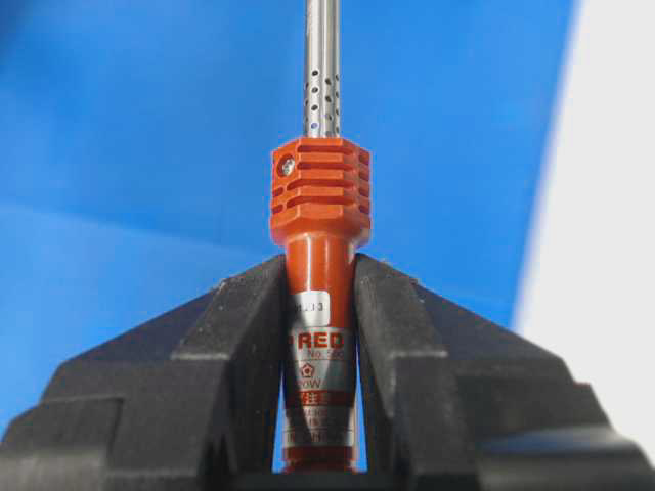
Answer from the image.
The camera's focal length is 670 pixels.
Compute the depth of the spot at pixel x=409, y=150 in camera coordinates. A rough figure will do. -> Roughly 30 cm from the viewpoint.
how far is the spot at pixel x=423, y=258 from the spot at pixel x=86, y=435 in real life
A rough figure will do. -> Estimated: 22 cm.
Along the viewing direction, how far away is the spot at pixel x=64, y=263? A rough figure will do. -> The camera is 29 cm from the spot at pixel x=64, y=263.
